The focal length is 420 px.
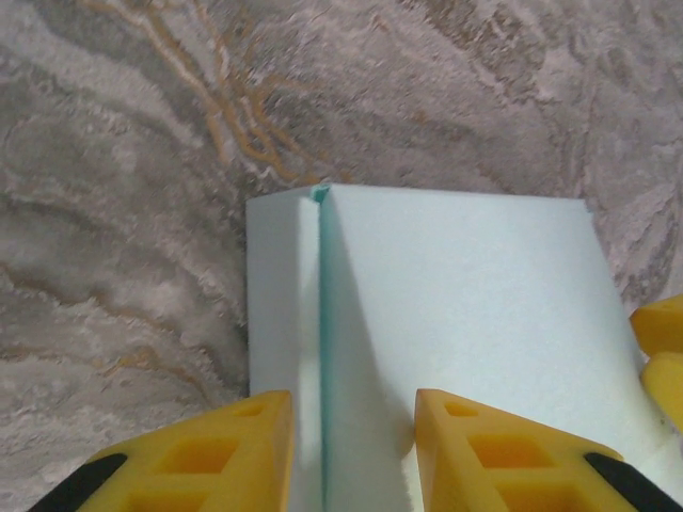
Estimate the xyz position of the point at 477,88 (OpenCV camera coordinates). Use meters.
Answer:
(0.063, -0.082, 0.201)

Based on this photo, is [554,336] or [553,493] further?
[554,336]

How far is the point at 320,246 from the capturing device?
0.11 metres

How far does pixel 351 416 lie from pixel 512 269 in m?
0.07

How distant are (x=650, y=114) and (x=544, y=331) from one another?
29.8cm

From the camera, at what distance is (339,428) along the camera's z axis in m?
0.10

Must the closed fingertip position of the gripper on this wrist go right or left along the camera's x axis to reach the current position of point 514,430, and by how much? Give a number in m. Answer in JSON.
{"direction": "right", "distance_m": 0.027}

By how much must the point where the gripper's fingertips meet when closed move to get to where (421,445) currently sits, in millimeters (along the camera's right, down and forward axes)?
(14, 4, -8)

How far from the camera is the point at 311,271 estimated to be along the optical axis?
0.11 meters

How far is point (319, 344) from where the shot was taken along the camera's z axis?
107 mm

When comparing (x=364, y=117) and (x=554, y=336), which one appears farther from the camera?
(x=364, y=117)

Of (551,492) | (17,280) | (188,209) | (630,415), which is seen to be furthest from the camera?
(630,415)

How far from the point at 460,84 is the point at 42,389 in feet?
0.64

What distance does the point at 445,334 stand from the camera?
0.366ft

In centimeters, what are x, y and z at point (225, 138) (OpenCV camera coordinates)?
(-3.8, -3.7, 13.0)

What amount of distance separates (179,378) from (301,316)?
50 mm

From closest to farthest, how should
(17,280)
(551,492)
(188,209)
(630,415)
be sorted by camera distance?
(551,492) < (17,280) < (188,209) < (630,415)

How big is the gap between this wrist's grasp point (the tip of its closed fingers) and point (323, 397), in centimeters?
1.4

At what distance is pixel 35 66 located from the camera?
0.331ft

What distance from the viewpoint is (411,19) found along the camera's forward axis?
6.80 inches

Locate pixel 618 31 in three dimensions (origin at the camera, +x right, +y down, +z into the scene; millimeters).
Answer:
(188, -156, 287)

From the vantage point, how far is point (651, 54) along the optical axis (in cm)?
32.4

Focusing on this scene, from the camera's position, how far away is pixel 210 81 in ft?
0.41

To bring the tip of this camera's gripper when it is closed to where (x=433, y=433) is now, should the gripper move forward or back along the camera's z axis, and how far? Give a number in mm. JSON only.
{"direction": "back", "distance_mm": 19}

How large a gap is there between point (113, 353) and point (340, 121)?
0.353 feet

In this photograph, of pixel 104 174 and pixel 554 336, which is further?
pixel 554 336

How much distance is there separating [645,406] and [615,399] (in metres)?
0.02
